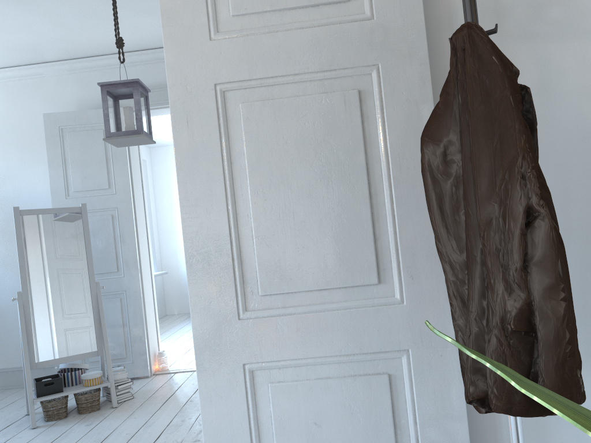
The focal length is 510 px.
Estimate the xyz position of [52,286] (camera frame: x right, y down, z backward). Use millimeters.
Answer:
(-1741, 397, -3662)

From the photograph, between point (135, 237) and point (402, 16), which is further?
point (135, 237)

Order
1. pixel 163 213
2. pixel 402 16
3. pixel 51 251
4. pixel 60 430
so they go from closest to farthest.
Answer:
1. pixel 402 16
2. pixel 60 430
3. pixel 51 251
4. pixel 163 213

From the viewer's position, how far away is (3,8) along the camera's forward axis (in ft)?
11.3

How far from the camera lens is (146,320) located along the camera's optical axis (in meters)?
4.48

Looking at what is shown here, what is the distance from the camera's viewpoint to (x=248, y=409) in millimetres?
1301

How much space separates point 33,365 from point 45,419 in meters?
0.37

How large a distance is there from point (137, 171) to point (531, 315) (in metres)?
4.23

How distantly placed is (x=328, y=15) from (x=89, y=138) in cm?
361

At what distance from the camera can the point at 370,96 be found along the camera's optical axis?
4.24 feet

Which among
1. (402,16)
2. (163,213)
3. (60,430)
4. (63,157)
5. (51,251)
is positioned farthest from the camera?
(163,213)

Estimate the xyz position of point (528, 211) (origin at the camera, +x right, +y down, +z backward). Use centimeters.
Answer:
(39, -3, -85)

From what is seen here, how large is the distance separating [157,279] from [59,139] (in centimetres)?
420

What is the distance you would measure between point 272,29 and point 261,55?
2.8 inches

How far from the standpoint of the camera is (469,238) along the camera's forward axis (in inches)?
36.9

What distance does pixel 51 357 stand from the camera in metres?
3.59

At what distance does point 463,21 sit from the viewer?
1.35 meters

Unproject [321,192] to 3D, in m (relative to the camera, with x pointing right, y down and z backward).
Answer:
(0.06, -0.10, -1.29)

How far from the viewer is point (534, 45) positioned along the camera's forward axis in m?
1.34

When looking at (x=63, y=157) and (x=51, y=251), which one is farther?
(x=63, y=157)

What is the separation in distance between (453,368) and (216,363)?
1.95ft

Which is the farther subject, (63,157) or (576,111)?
(63,157)

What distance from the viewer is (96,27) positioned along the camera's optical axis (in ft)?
12.7
